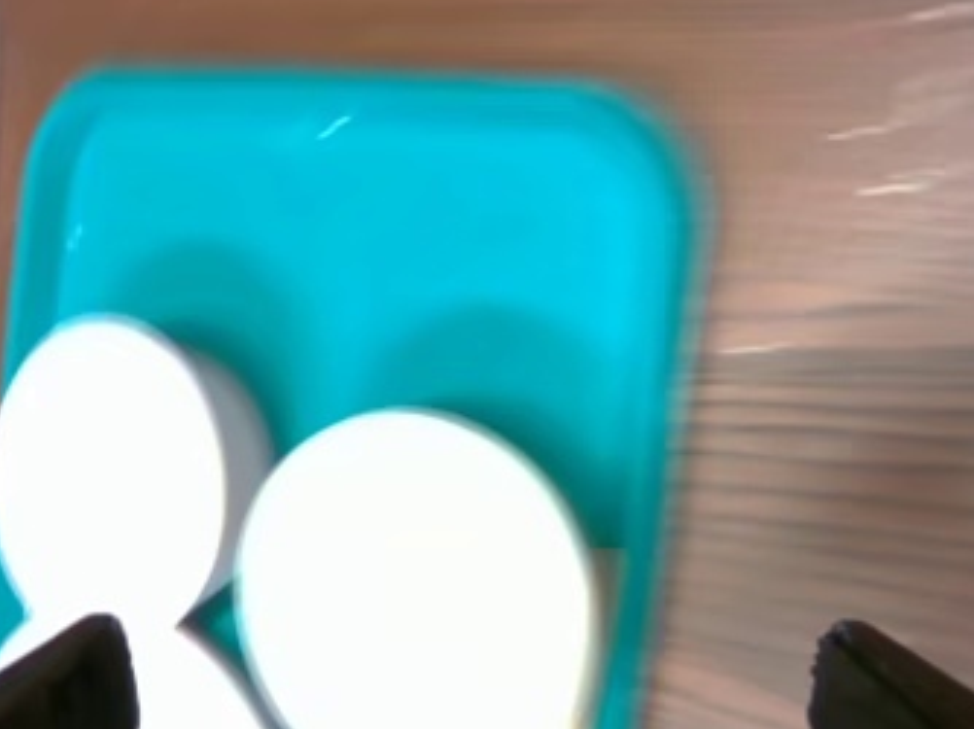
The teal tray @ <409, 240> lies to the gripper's left.
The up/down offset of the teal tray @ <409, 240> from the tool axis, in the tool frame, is 46 millimetres down.
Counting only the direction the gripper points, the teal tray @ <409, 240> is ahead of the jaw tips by 258 millimetres.
